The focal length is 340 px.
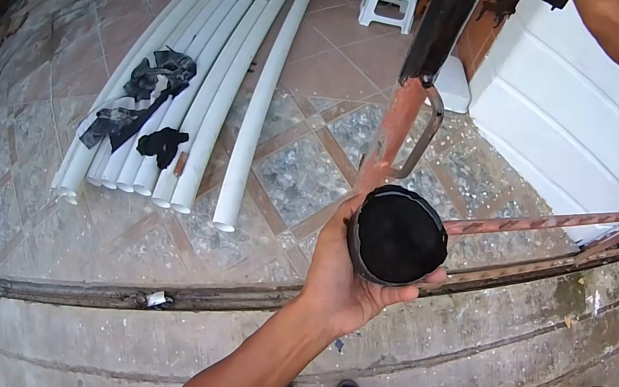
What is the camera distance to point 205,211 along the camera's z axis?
141.4cm

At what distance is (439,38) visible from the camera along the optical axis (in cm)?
29.3

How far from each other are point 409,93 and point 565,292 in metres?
1.74

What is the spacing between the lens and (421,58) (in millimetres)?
320

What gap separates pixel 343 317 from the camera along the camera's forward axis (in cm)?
27.3

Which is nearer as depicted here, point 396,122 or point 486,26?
point 396,122

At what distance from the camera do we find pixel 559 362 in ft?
4.02

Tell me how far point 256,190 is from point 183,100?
1.776ft

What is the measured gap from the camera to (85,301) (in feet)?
4.37

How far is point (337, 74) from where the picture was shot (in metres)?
1.68

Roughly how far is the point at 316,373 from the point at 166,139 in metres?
1.12

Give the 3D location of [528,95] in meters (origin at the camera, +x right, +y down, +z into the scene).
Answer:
(0.938, -0.454, 1.214)

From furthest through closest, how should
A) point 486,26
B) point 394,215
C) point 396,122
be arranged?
1. point 486,26
2. point 396,122
3. point 394,215

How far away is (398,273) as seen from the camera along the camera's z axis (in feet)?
0.86

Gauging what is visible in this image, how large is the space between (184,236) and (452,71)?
1.53m

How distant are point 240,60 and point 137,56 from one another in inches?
20.60

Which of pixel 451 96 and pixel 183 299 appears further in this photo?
pixel 451 96

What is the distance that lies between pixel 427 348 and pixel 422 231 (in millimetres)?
1270

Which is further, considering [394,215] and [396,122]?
[396,122]

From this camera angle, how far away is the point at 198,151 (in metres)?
1.29

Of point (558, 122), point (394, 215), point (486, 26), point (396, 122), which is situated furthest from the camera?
point (486, 26)

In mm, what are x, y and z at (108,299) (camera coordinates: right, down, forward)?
(-972, 468, 1336)

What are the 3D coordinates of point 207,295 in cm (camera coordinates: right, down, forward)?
(-46.6, 43.8, 140.7)
